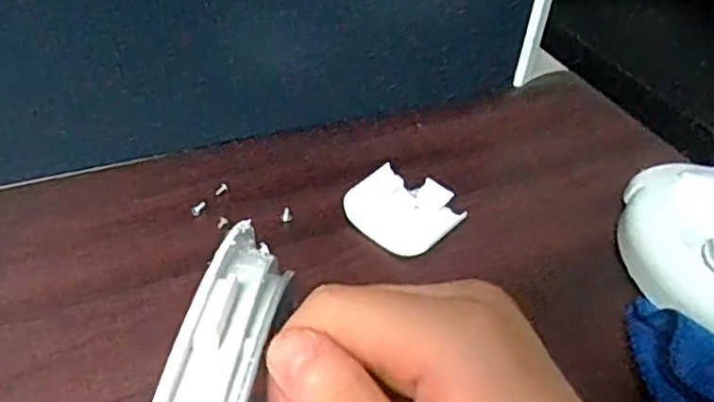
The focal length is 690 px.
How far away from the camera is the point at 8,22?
497 millimetres

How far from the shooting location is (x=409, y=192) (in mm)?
536

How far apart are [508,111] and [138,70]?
1.108 ft

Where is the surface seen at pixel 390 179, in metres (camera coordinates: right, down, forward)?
(0.026, -0.016, 0.536)

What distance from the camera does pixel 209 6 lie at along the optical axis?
561 mm

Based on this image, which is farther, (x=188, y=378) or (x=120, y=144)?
(x=120, y=144)

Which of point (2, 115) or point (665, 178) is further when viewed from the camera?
point (665, 178)

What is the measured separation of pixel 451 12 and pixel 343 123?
0.148 meters

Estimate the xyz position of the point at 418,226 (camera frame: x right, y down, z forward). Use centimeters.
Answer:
(4.5, 1.8, 50.3)

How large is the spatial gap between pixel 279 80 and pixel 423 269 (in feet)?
0.723

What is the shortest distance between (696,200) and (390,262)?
243 millimetres

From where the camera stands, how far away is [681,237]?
19.78 inches

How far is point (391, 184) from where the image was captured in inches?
20.97

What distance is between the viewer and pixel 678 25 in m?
0.632

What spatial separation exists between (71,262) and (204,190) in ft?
0.359

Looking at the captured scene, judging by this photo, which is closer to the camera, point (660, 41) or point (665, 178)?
point (665, 178)

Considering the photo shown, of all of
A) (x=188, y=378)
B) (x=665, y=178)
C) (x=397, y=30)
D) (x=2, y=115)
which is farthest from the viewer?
(x=397, y=30)

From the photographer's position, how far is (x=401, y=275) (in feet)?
1.591

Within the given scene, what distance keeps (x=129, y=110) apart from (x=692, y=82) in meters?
0.495

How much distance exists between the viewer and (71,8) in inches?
20.26

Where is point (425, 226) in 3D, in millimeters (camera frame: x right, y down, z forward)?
(50, 19, 502)

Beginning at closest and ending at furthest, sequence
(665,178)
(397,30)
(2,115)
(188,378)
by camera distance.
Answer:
(188,378) → (2,115) → (665,178) → (397,30)

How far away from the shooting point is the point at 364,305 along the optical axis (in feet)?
0.597
